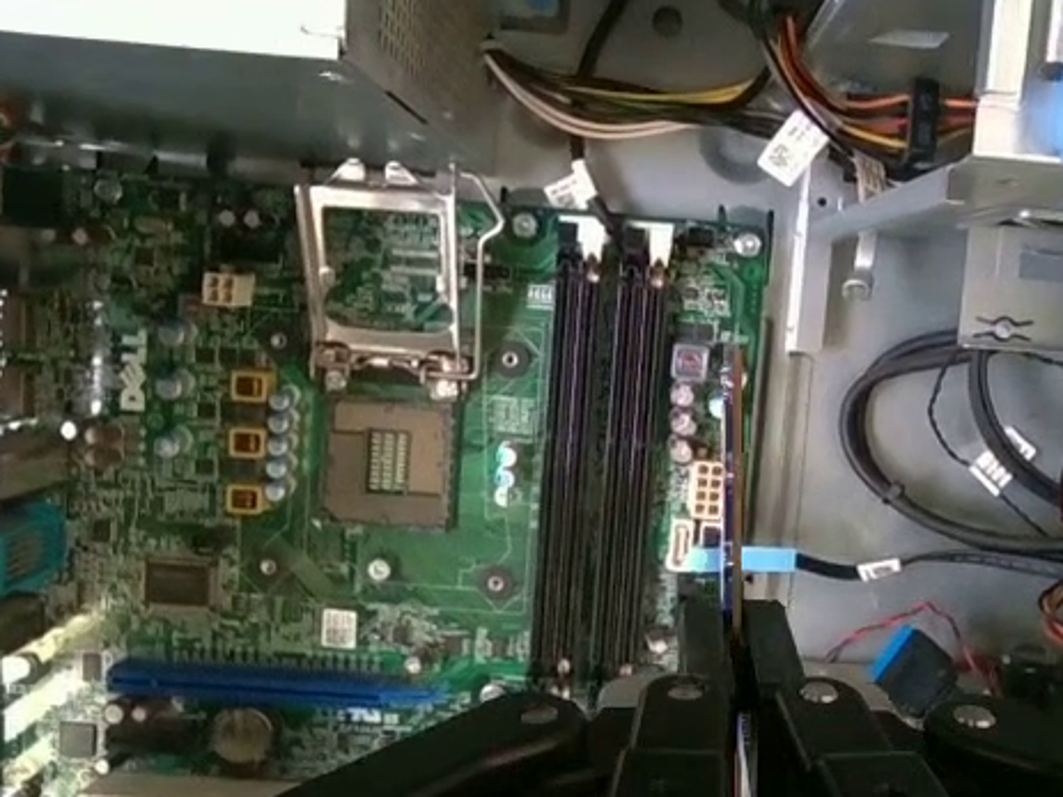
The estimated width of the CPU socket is 1.6 inches.
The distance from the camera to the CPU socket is 11.6 inches.
